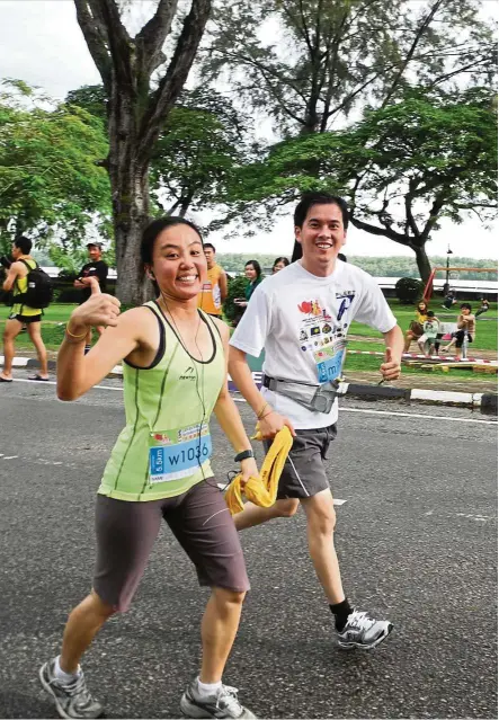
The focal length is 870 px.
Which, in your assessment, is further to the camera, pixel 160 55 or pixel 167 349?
pixel 160 55

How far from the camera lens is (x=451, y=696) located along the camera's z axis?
123 inches

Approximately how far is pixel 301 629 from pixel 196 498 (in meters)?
1.16

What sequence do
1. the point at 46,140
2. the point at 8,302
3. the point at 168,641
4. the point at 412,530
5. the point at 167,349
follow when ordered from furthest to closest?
the point at 46,140 > the point at 8,302 > the point at 412,530 > the point at 168,641 > the point at 167,349

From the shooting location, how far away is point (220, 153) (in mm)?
40688

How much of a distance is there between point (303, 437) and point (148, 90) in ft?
51.3

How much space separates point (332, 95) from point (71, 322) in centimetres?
3889

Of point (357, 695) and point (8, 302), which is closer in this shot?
point (357, 695)

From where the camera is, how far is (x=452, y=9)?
36.3 m

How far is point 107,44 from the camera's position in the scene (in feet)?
59.9

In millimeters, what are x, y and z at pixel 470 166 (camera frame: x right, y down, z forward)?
(8519, -7476, 33594)

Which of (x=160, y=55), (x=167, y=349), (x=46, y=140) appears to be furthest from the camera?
(x=46, y=140)

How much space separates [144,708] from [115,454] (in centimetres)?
91

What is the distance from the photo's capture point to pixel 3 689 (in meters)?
3.13

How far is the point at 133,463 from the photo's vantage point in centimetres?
277

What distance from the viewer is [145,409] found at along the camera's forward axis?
2771 millimetres

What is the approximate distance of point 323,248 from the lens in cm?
363

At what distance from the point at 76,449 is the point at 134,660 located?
164 inches

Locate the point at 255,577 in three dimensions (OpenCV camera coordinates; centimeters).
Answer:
(3, 109, 435)

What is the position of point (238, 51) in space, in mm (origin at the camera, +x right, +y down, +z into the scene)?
(-505, -13848, 39062)

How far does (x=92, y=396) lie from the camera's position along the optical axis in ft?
34.9

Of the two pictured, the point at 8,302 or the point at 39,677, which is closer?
the point at 39,677

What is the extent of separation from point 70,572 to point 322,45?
37483 millimetres
